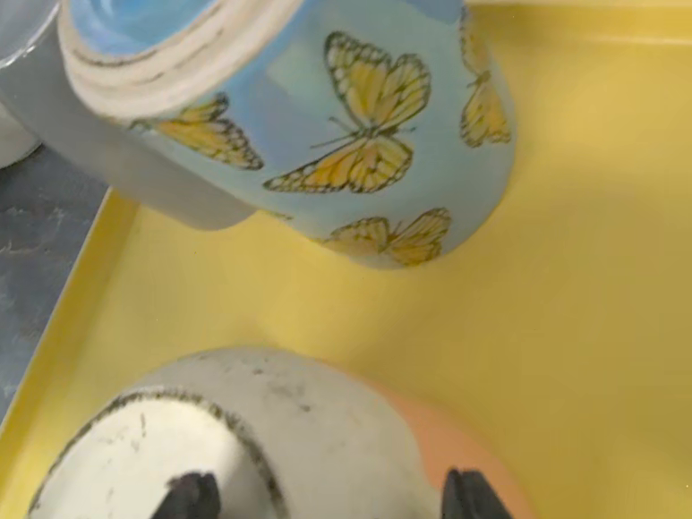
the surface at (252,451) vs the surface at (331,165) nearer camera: The surface at (252,451).
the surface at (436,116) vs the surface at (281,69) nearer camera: The surface at (281,69).
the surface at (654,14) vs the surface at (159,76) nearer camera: The surface at (159,76).
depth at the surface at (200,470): 10.3 centimeters.
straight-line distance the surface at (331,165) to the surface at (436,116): 2.9 centimeters.
